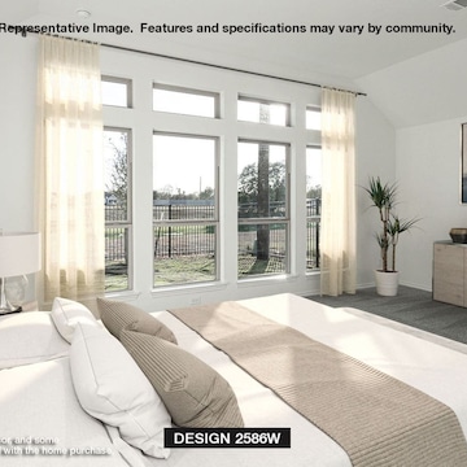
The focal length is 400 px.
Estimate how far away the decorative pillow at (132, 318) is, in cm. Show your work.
Edge pixels: (97, 300), (176, 343)
True span ≈ 42.0 cm
Span in pixels = √((176 − 97)² + (343 − 300)²) = 90 px
Depth = focal length × true span ÷ span in pixels = 400 × 42.0 ÷ 90 = 186.7 cm
